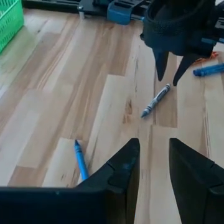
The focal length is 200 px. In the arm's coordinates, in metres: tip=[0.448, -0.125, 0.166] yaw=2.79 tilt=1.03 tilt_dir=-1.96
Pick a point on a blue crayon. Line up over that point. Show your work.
Blue crayon: pixel (81, 159)
Where the gripper would land: (138, 219)
Gap right in the picture ≈ -0.080 m
Gap up in the picture ≈ 0.072 m
Picture right, in the arm's axes = (cos(yaw), sin(yaw)) = (cos(2.79), sin(2.79)) = (-0.939, 0.344)
Picture up, in the arm's axes = (-sin(yaw), cos(yaw)) = (-0.344, -0.939)
Move = gap right * picture right + gap up * picture up = -0.080 * (-0.939, 0.344) + 0.072 * (-0.344, -0.939) = (0.050, -0.095) m
New position = tip + move = (0.448, -0.125) + (0.050, -0.095) = (0.498, -0.220) m
Distance to move = sqrt(0.050^2 + (-0.095)^2) = 0.107 m
Lined up before moving (within 0.02 m)? 0.107 >= 0.02, so no
